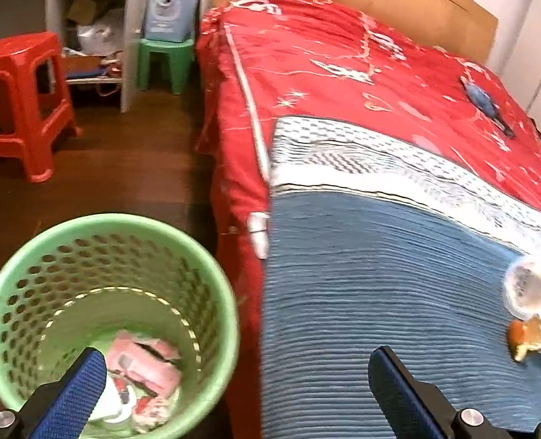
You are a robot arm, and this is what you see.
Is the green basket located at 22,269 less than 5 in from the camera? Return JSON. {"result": false}
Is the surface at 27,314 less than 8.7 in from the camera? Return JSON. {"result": false}
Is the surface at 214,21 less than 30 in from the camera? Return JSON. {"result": false}
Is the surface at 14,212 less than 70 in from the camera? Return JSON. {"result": true}
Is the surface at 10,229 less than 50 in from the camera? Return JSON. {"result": true}
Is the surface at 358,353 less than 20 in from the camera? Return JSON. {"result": true}
